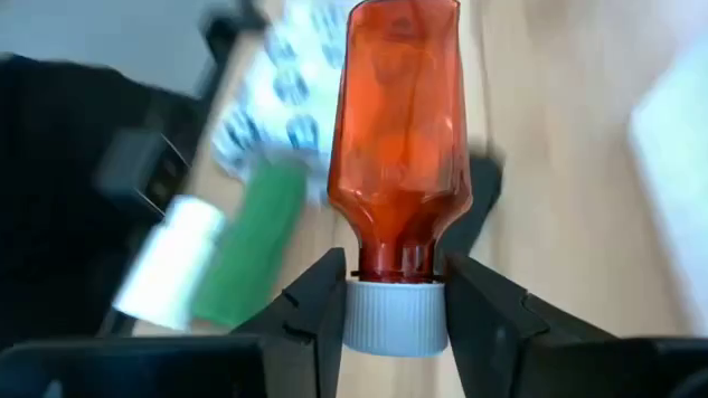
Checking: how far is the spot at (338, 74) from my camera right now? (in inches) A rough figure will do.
Around 10 inches.
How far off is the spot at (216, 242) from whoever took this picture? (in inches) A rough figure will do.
Around 8 inches.
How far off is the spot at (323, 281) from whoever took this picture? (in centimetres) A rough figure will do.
Around 8 centimetres.
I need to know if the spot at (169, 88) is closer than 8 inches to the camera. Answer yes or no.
No.
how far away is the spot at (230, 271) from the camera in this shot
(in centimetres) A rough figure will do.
Around 20 centimetres.
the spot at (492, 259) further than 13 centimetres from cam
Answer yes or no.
Yes.
